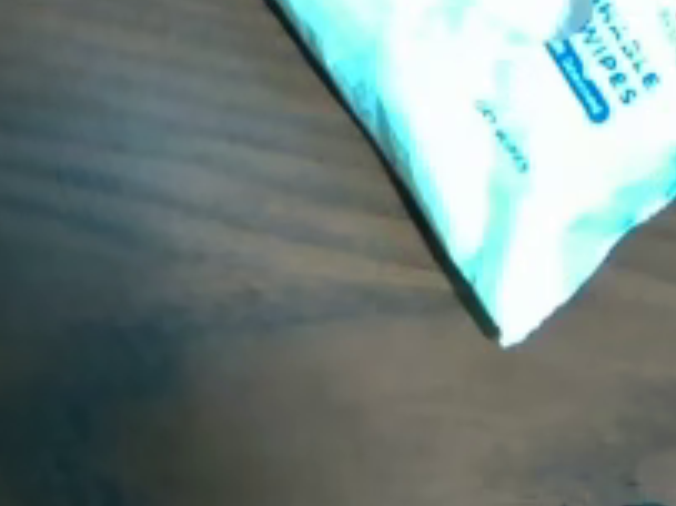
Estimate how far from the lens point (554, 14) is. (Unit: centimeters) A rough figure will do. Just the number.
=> 23
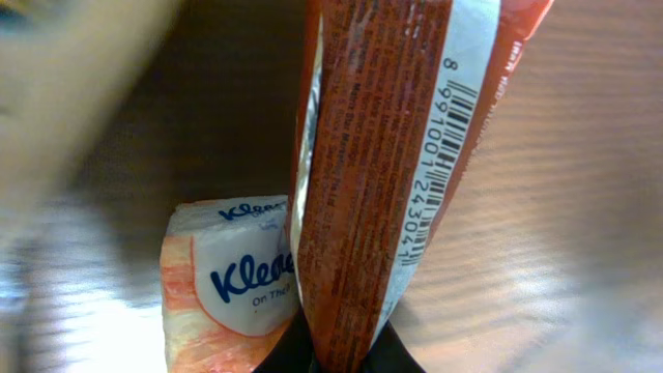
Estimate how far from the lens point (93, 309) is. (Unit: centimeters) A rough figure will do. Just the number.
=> 9
